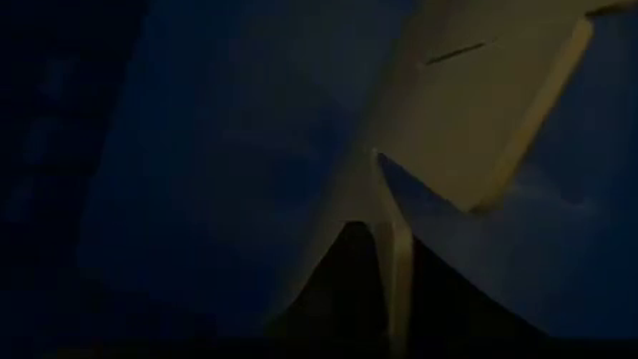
**Question:** How far from the camera would you say the spot at pixel (243, 189) is? Use cm.
**Answer:** 22.6cm.

**Question:** Which of the spot at pixel (301, 309) and the spot at pixel (312, 110) is at the greater distance from the camera?
**Answer:** The spot at pixel (312, 110).

**Question:** Say how far the spot at pixel (80, 228) is from the spot at pixel (312, 110). Use cm.
**Answer:** 12.5cm.

**Question:** Let me know the depth of the spot at pixel (391, 20). Use cm.
**Answer:** 21.5cm.

**Question:** How far into the scene is the spot at pixel (335, 130), counting from the camera? Use cm.
**Answer:** 22.1cm.

**Question:** The spot at pixel (349, 50) is how far from the camera? Use cm.
**Answer:** 21.7cm.

**Question:** What's the depth to the spot at pixel (80, 228)? Use cm.
**Answer:** 22.7cm.

